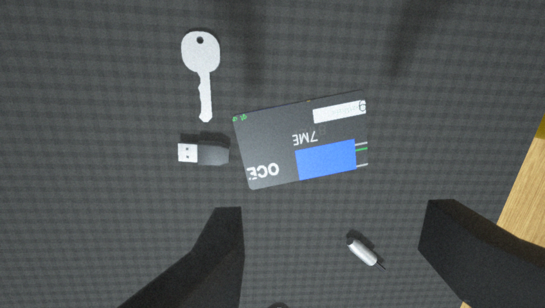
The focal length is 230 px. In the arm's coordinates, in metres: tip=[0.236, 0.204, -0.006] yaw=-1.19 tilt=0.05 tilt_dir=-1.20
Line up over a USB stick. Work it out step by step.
USB stick: at (204, 153)
Where the gripper would land: (299, 162)
Gap right in the image ~ -0.062 m
Gap up in the image ~ 0.013 m
Image right, in the arm's axes = (cos(yaw), sin(yaw)) = (cos(-1.19), sin(-1.19)) = (0.372, -0.928)
Image up, in the arm's axes = (-sin(yaw), cos(yaw)) = (0.928, 0.372)
Move = gap right * image right + gap up * image up = -0.062 * (0.372, -0.928) + 0.013 * (0.928, 0.372) = (-0.011, 0.062) m
Target = tip + move = (0.236, 0.204) + (-0.011, 0.062) = (0.225, 0.266) m
Length of the move = sqrt((-0.011)**2 + 0.062**2) = 0.063 m
Lined up before the move (within 0.02 m)? 0.063 >= 0.02, so no
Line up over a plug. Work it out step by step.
Plug: at (364, 253)
Where the gripper would land: (299, 162)
Gap right in the image ~ 0.049 m
Gap up in the image ~ -0.074 m
Image right, in the arm's axes = (cos(yaw), sin(yaw)) = (cos(-1.19), sin(-1.19)) = (0.372, -0.928)
Image up, in the arm's axes = (-sin(yaw), cos(yaw)) = (0.928, 0.372)
Move = gap right * image right + gap up * image up = 0.049 * (0.372, -0.928) + (-0.074) * (0.928, 0.372) = (-0.050, -0.073) m
Target = tip + move = (0.236, 0.204) + (-0.050, -0.073) = (0.186, 0.131) m
Length of the move = sqrt((-0.050)**2 + (-0.073)**2) = 0.088 m
Lined up before the move (within 0.02 m)? 0.088 >= 0.02, so no
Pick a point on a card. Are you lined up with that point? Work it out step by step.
Card: at (303, 139)
Where the gripper would land: (299, 162)
Gap right in the image ~ 0.002 m
Gap up in the image ~ 0.016 m
Image right, in the arm's axes = (cos(yaw), sin(yaw)) = (cos(-1.19), sin(-1.19)) = (0.372, -0.928)
Image up, in the arm's axes = (-sin(yaw), cos(yaw)) = (0.928, 0.372)
Move = gap right * image right + gap up * image up = 0.002 * (0.372, -0.928) + 0.016 * (0.928, 0.372) = (0.016, 0.004) m
Target = tip + move = (0.236, 0.204) + (0.016, 0.004) = (0.252, 0.208) m
Length of the move = sqrt(0.016**2 + 0.004**2) = 0.016 m
Lined up (within 0.02 m)? 0.016 < 0.02, so yes
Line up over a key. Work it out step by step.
Key: at (202, 64)
Where the gripper would land: (299, 162)
Gap right in the image ~ -0.058 m
Gap up in the image ~ 0.065 m
Image right, in the arm's axes = (cos(yaw), sin(yaw)) = (cos(-1.19), sin(-1.19)) = (0.372, -0.928)
Image up, in the arm's axes = (-sin(yaw), cos(yaw)) = (0.928, 0.372)
Move = gap right * image right + gap up * image up = -0.058 * (0.372, -0.928) + 0.065 * (0.928, 0.372) = (0.039, 0.078) m
Target = tip + move = (0.236, 0.204) + (0.039, 0.078) = (0.275, 0.282) m
Length of the move = sqrt(0.039**2 + 0.078**2) = 0.087 m
Lined up before the move (within 0.02 m)? 0.087 >= 0.02, so no
